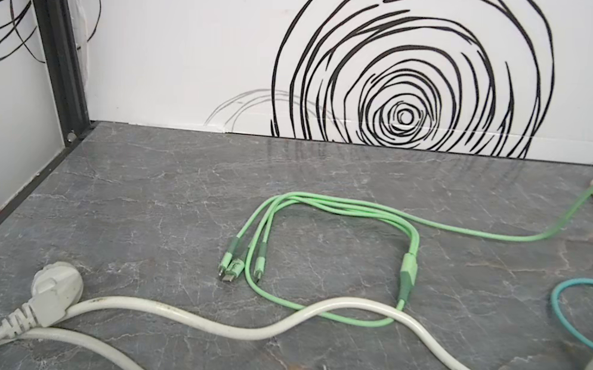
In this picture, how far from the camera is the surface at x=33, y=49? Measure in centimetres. approx. 42.6 cm
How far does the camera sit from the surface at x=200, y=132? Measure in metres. approx. 0.481 m
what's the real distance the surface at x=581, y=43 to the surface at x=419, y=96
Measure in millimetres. approx. 163 mm
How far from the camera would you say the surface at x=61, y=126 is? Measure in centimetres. approx. 49.5 cm
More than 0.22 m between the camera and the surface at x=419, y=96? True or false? true
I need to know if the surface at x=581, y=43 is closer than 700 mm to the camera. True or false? true
